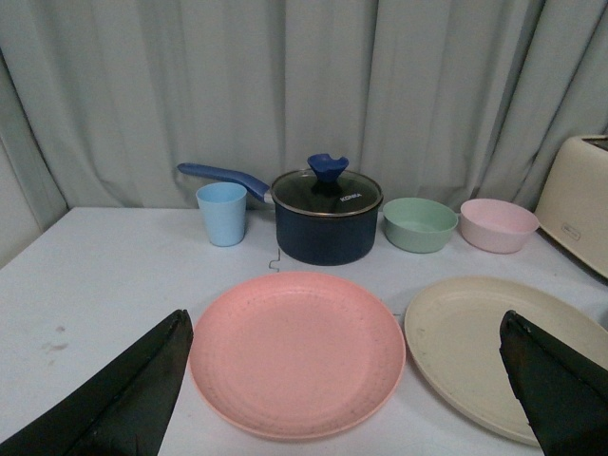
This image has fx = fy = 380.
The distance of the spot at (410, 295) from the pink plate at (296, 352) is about 185 millimetres.
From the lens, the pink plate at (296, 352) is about 421 millimetres away.
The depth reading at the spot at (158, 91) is 567 millimetres.
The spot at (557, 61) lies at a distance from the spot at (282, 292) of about 511 millimetres.
